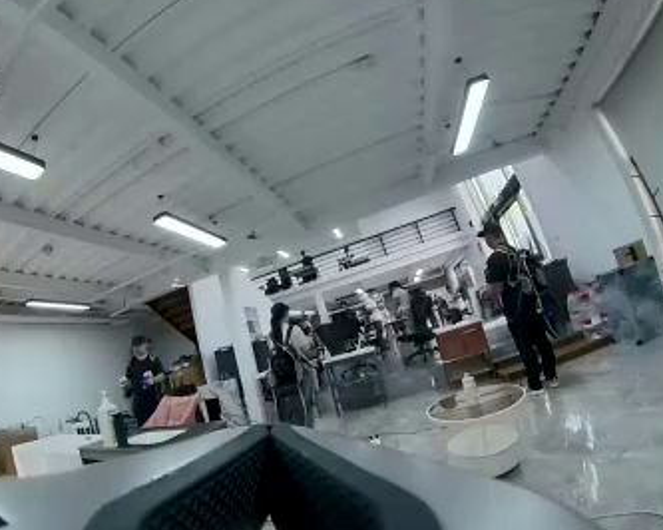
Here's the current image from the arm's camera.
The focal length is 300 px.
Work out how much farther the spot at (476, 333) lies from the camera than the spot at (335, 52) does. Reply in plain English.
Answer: My estimate is 5.2 ft.
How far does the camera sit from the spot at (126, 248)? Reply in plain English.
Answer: Depth: 10.3 ft.
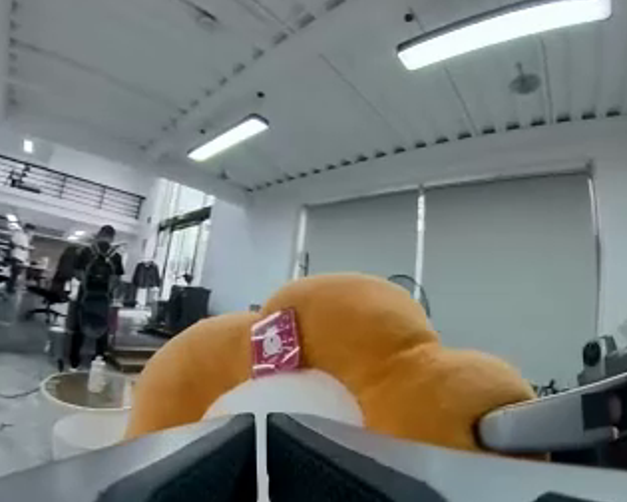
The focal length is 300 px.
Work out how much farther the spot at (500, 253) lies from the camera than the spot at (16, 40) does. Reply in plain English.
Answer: My estimate is 4.3 ft.
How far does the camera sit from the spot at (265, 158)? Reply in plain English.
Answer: Depth: 12.1 ft.
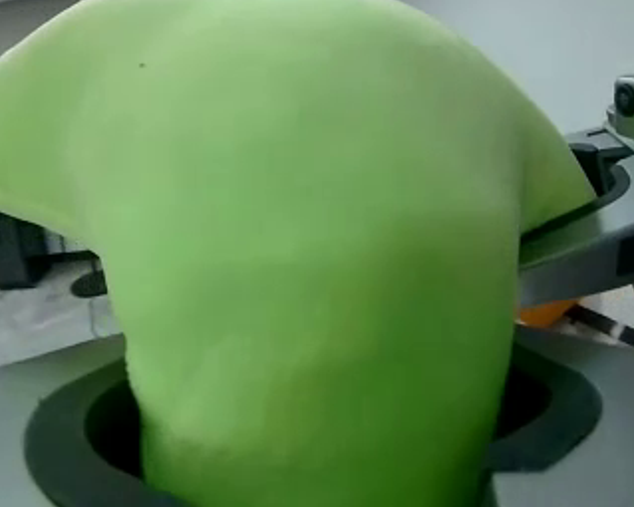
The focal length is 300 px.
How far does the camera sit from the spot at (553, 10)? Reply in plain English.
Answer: Depth: 3.2 ft.
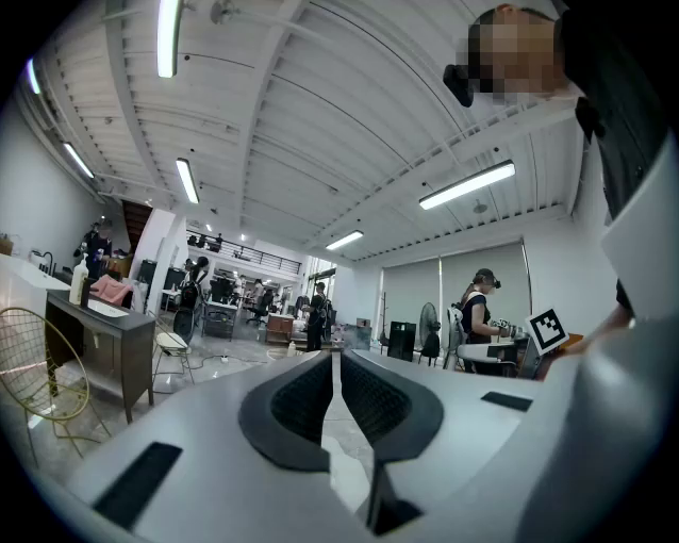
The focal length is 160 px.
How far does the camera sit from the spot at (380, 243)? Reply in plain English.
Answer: Depth: 12.6 ft.
